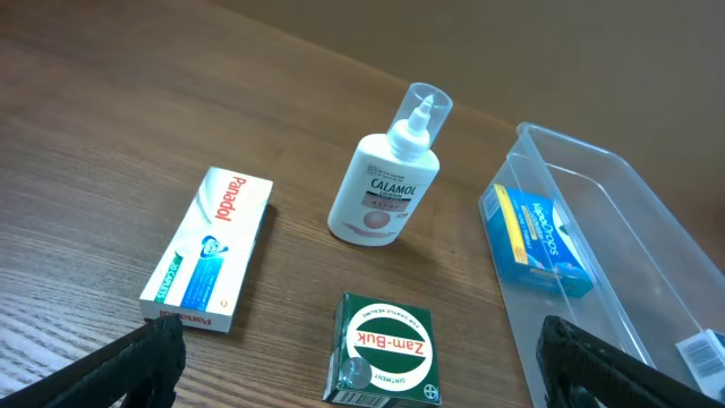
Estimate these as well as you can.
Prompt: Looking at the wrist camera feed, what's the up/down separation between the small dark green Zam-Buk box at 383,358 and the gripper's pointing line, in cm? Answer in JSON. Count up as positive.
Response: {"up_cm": -10.7}

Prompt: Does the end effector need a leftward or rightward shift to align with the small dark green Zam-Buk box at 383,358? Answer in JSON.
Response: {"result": "right"}

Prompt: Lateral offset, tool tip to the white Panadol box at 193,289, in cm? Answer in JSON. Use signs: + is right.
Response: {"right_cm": -9.9}

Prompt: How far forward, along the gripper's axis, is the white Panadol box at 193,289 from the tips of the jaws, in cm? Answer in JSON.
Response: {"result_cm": 9.9}

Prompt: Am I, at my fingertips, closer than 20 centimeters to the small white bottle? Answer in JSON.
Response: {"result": true}

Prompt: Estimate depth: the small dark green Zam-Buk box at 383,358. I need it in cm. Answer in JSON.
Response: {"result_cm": 22.0}

